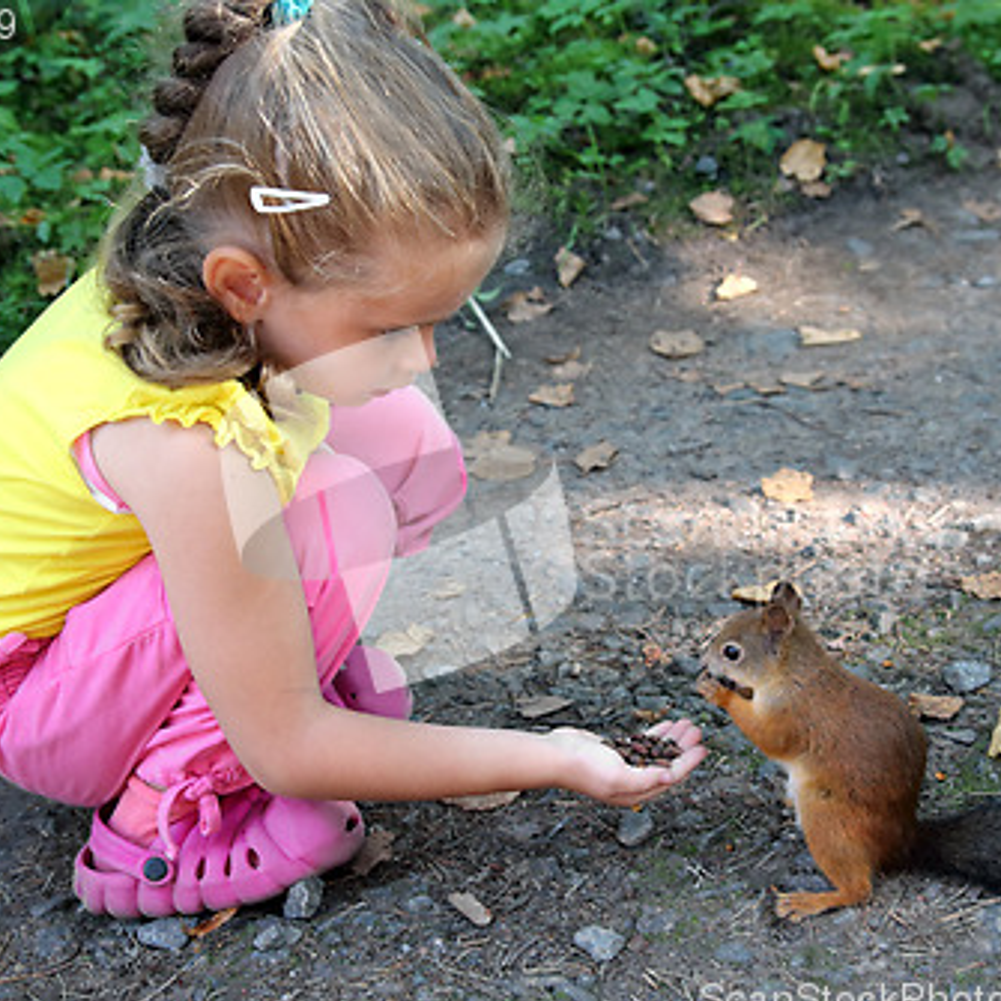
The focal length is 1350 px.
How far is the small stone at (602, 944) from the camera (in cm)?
168.6
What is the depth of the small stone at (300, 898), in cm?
176.3
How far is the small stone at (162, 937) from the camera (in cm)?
175.3
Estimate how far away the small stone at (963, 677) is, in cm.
211.5
